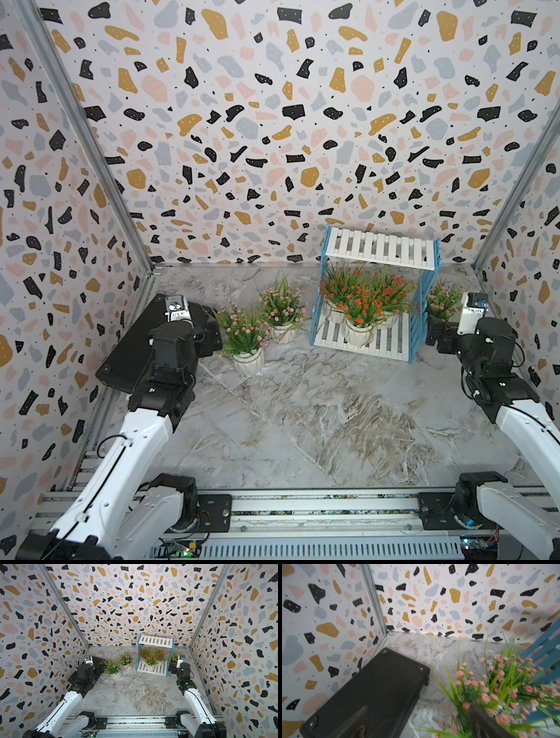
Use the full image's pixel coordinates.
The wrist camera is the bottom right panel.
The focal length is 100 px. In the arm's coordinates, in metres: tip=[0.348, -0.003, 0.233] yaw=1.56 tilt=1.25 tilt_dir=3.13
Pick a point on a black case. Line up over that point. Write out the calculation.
Black case: pixel (375, 691)
Going straight down, the gripper lands at: (418, 735)
Offset right in the picture ≈ -0.120 m
Offset up in the picture ≈ 0.090 m
Picture right, in the arm's axes = (cos(yaw), sin(yaw)) = (cos(1.56), sin(1.56)) = (0.011, 1.000)
Picture up, in the arm's axes = (-sin(yaw), cos(yaw)) = (-1.000, 0.011)
Move = offset right × picture right + offset up × picture up = -0.120 × (0.011, 1.000) + 0.090 × (-1.000, 0.011) = (-0.091, -0.119) m
New position = tip + move = (0.348, -0.003) + (-0.091, -0.119) = (0.257, -0.122) m
Distance to move = √((-0.091)² + (-0.119)²) = 0.150 m
Lined up before moving (within 0.02 m)? 0.150 ≥ 0.02, so no
